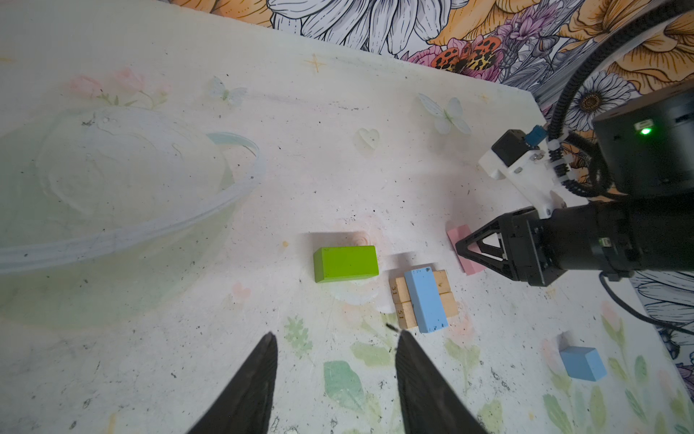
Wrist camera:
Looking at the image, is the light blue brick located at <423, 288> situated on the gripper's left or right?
right
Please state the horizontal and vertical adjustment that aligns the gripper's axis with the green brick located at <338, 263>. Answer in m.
right 0.002 m and down 0.063 m
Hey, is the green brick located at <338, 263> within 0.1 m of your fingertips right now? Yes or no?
no
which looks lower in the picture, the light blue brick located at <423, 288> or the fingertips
the fingertips
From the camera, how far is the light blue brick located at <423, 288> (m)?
around 0.263 m
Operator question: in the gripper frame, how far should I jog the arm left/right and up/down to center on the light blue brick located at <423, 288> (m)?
right 0.094 m and down 0.102 m
